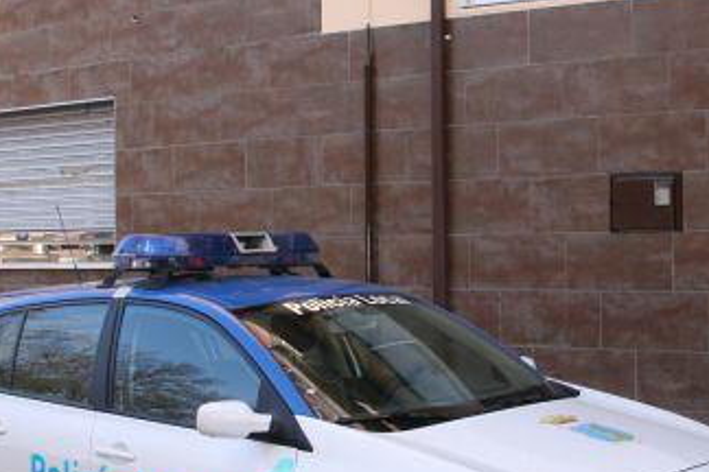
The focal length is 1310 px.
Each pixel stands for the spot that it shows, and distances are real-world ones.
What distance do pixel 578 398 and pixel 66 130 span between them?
7.51m

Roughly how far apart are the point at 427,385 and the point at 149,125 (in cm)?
634

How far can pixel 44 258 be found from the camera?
12270 mm

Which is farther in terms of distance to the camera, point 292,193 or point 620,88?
point 292,193

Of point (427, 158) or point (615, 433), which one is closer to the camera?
point (615, 433)

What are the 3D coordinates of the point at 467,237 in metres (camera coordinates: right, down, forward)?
(0.80, 0.01, 9.32)

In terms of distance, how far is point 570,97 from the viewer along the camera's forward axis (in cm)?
886

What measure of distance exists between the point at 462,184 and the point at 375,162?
0.77m

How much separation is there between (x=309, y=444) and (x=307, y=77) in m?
5.59

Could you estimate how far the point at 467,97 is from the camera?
933 centimetres

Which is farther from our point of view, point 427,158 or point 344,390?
point 427,158

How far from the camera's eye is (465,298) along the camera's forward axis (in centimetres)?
929

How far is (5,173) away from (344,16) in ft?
14.2

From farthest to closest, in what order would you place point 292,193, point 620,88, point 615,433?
point 292,193 → point 620,88 → point 615,433

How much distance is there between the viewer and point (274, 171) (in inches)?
408

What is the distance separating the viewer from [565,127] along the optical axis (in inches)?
349

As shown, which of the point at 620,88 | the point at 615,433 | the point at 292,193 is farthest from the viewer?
the point at 292,193

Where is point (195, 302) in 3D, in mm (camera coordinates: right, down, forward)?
(-677, 287, 5659)

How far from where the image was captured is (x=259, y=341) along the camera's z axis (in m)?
5.38

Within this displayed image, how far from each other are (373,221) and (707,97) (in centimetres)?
268

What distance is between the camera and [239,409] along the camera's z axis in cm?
501

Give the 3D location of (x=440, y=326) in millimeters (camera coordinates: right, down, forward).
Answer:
(405, 424, 6110)

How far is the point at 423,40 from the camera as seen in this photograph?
376 inches
